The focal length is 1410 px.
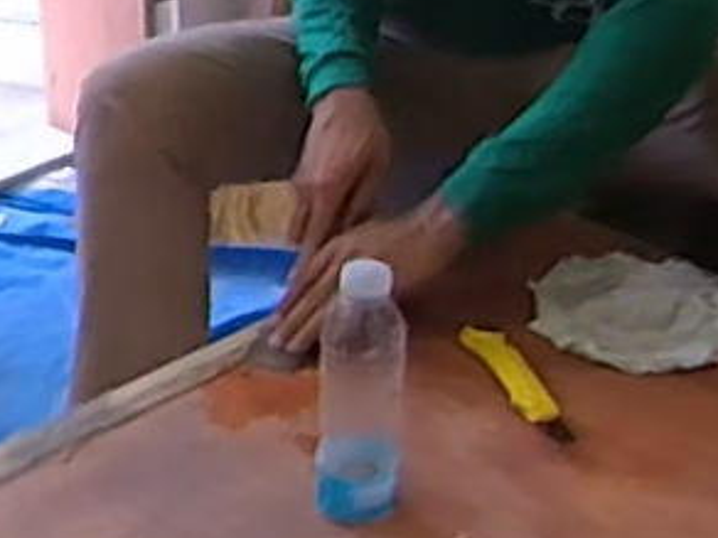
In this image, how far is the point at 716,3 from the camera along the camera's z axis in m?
1.103

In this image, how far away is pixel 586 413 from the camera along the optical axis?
41.02 inches

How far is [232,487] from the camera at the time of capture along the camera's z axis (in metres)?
0.987

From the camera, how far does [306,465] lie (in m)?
1.000

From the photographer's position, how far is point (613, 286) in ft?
3.886

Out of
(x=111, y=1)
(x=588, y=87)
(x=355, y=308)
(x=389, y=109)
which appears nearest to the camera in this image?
(x=355, y=308)

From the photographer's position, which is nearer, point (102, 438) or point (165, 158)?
point (102, 438)

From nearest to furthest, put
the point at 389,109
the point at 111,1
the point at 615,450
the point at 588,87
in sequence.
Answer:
the point at 615,450
the point at 588,87
the point at 389,109
the point at 111,1

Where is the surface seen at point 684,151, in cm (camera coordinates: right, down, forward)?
(28.9, -10.4, 126.2)

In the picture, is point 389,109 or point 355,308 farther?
point 389,109

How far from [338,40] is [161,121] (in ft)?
0.609

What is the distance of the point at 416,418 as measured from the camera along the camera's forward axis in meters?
1.074

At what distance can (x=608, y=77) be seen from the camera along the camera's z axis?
1143mm

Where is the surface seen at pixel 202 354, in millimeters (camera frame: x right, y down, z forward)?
(-127, 70, 1138)

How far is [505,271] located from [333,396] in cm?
34.9

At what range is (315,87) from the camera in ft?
4.017

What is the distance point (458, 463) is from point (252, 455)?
5.97 inches

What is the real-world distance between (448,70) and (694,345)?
1.277 feet

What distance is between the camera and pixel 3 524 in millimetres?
939

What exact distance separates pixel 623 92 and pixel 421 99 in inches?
11.25

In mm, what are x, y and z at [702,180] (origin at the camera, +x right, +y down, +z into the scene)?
(304, -78, 1259)

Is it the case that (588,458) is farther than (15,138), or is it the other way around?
(15,138)

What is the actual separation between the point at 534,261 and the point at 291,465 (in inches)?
13.43
